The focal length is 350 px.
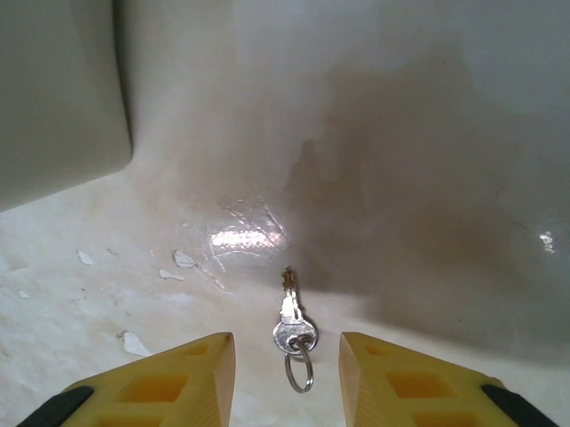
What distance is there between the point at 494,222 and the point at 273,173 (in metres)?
0.05

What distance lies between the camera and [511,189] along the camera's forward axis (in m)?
0.07

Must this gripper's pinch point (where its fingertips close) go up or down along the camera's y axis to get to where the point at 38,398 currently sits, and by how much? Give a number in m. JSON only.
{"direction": "down", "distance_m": 0.068}

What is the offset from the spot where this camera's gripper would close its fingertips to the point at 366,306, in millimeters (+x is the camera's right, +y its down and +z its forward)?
(22, -10, 6)

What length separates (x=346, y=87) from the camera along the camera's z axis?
79 mm

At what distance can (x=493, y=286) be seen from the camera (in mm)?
85

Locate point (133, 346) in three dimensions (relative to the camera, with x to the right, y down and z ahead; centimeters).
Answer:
(-6.4, 5.4, 14.6)

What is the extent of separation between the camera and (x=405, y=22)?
71 millimetres

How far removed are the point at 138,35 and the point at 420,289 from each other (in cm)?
10.0

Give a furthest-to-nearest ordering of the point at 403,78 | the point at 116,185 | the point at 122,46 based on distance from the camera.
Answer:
the point at 116,185 > the point at 122,46 > the point at 403,78

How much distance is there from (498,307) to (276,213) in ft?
0.20

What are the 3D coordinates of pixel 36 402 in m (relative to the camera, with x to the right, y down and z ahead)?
(-0.144, 0.107, 0.201)

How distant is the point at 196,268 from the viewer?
117 mm

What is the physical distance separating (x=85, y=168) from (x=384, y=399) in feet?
0.29

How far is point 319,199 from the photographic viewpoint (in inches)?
3.62

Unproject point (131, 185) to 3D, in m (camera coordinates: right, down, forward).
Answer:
(-0.050, -0.010, 0.113)

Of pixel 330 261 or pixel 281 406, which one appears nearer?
pixel 330 261

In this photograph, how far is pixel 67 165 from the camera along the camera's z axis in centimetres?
8.6

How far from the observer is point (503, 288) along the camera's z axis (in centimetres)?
8.4

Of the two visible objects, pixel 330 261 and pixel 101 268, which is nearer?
pixel 330 261

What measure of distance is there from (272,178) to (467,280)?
0.06 m

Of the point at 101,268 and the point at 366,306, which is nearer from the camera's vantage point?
the point at 366,306

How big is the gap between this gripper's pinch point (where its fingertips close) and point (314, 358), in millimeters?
24

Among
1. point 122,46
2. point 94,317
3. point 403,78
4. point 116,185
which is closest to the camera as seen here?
point 403,78

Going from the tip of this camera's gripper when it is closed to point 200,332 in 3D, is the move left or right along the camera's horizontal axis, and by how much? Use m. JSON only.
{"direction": "left", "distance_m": 0.032}

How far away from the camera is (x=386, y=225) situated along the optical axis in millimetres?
88

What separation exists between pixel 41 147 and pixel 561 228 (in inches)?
4.55
